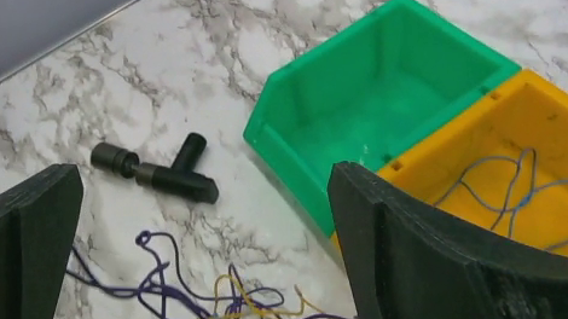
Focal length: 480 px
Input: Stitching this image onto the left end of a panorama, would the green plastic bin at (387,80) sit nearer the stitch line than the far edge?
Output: yes
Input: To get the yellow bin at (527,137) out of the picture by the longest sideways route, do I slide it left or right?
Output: left
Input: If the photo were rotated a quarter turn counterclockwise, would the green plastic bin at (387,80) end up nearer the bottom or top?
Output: top
